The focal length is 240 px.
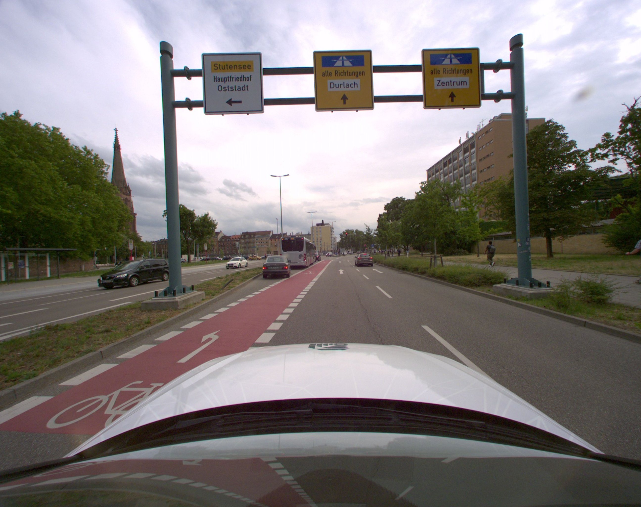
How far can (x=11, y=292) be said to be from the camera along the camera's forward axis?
1451 centimetres

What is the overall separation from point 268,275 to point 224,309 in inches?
343

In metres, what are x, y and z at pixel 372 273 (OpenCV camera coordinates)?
(3.51, 1.54, 17.88)

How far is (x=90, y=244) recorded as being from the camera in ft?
117

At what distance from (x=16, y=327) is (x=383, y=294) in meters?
9.98

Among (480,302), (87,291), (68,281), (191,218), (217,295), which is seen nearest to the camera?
(480,302)

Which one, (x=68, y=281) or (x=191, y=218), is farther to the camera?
(x=191, y=218)

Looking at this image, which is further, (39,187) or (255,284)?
(39,187)

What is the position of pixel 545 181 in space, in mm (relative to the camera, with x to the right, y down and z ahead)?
(18578, -5834, 20233)

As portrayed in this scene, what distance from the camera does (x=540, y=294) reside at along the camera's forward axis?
22.0 feet

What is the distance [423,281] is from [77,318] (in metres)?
12.9

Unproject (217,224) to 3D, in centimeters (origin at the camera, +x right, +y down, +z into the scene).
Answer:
(-2156, -546, 4806)

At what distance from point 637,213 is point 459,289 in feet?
68.7

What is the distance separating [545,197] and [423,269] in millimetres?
14734

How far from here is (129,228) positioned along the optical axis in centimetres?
4671

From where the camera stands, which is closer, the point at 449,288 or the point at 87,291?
the point at 449,288

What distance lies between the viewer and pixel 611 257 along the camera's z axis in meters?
17.0

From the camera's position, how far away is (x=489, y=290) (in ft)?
27.7

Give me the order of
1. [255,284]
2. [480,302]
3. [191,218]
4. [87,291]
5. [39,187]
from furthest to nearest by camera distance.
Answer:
[191,218] → [39,187] → [87,291] → [255,284] → [480,302]

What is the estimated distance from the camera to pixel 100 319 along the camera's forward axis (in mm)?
5541

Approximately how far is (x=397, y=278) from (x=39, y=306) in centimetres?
1569

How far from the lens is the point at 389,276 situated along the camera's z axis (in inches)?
587

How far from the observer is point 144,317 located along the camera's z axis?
5.69 m
